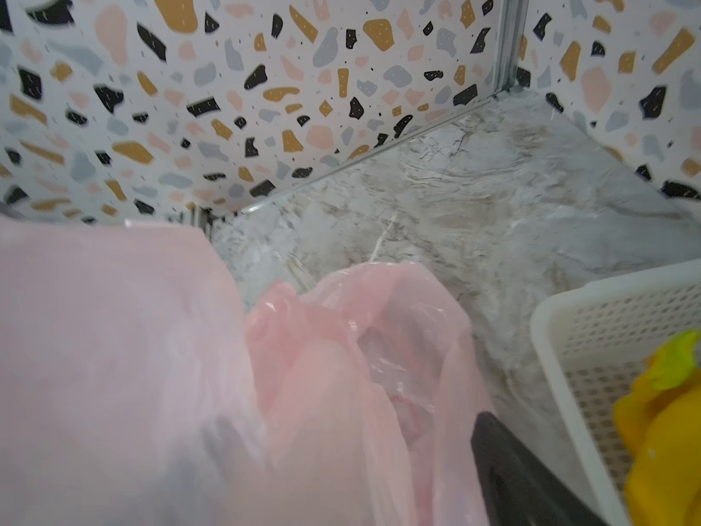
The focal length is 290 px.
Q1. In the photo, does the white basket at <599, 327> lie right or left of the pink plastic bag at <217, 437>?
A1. Right.

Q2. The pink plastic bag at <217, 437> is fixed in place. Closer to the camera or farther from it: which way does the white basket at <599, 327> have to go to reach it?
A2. Closer.

